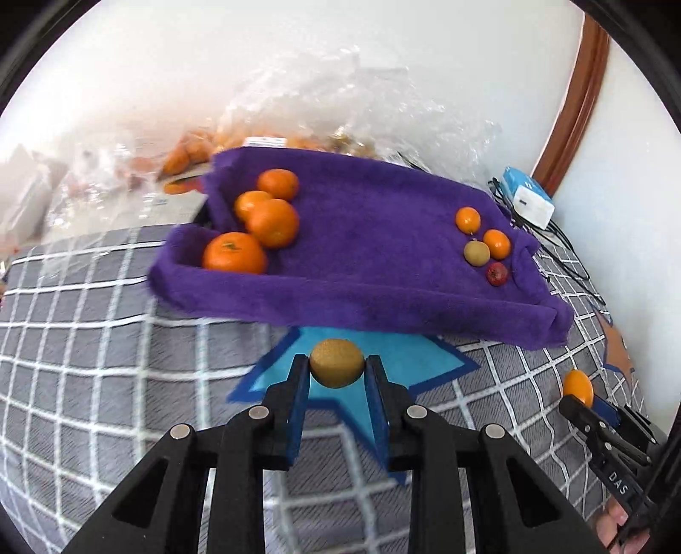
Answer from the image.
Please estimate how far the purple towel tray at [362, 298] lies from the spot at [314, 185].
[A] 95 millimetres [B] 179 millimetres [C] 340 millimetres
[B] 179 millimetres

How much further from the lens than the small brown-green round fruit at [337, 362] is the purple towel tray at [362, 298]?
[A] 29 millimetres [B] 42 millimetres [C] 20 millimetres
[B] 42 millimetres

The spot at [314, 185] is further than the spot at [245, 209] by how much?
[A] 140 millimetres [B] 42 millimetres [C] 76 millimetres
[C] 76 millimetres

The spot at [468, 122] is how far from the camera?
[A] 292 millimetres [B] 1388 millimetres [C] 637 millimetres [D] 3025 millimetres
[A] 292 millimetres

How far into the scene is the spot at [330, 302], counting from the camera?
[A] 101 millimetres [B] 156 millimetres
[B] 156 millimetres

Please determine whether the spot at [532, 318] is closer to the camera than the spot at [153, 361].
[A] No [B] Yes
[A] No

